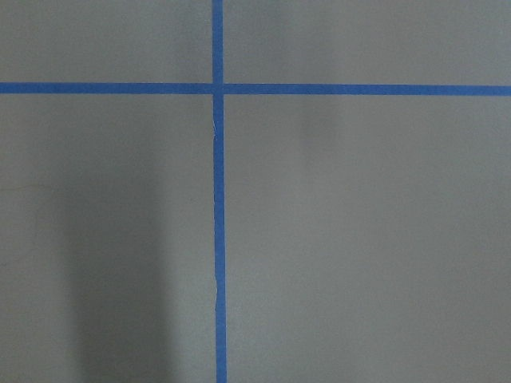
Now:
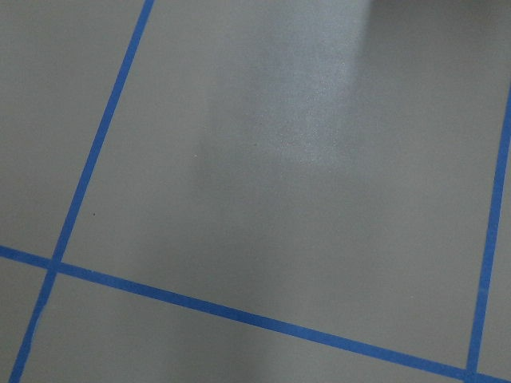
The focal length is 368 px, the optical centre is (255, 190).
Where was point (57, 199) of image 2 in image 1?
out of view
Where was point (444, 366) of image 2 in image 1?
[193, 86]
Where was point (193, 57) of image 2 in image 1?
out of view
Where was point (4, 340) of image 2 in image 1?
out of view
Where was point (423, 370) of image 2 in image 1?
[174, 94]
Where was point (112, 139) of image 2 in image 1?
out of view
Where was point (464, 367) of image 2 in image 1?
[212, 82]
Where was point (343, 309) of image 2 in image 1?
[83, 55]
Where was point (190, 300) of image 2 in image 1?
out of view
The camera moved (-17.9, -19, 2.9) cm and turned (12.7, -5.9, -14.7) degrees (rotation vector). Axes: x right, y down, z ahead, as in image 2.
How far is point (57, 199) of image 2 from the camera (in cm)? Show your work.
Match in image 1: out of view, so can't triangulate
Estimated depth: about 36.7 cm
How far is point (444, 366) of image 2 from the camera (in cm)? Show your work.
Match in image 1: (193, 86)
Lens distortion: small
With the camera's turn undone = (193, 86) rotated by (-12.7, 5.9, 14.7) degrees = (250, 163)
Parallax in y = 163 - 366 = -203 px
Pixels from centre = 163 - 190 = -27 px
Depth = (focal length * move down - pixels from centre * move ahead) / parallax = (368 * (-19) - (-27) * 2.9) / (-203) = (-6992 - (-78.3)) / (-203) = -6913.7 / (-203) = 34.1 cm
